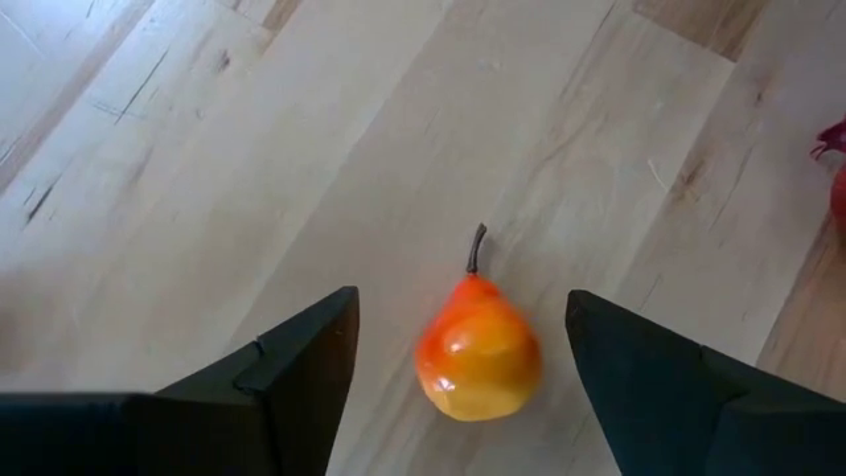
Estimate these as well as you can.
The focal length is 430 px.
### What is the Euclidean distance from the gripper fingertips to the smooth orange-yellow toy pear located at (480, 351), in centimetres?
1.2 cm.

